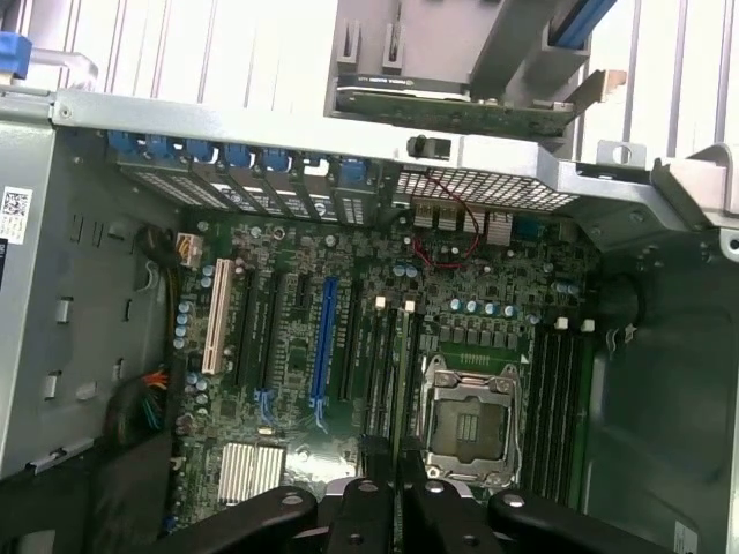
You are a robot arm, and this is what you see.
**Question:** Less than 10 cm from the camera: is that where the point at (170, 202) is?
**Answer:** No.

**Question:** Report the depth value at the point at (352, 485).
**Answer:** 10.4 cm.

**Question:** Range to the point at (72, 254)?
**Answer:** 23.2 cm.

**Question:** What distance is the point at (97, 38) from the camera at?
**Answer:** 37.9 cm.

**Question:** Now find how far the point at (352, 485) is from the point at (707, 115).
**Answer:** 44.7 cm.

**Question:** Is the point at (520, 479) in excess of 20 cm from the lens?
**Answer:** Yes.

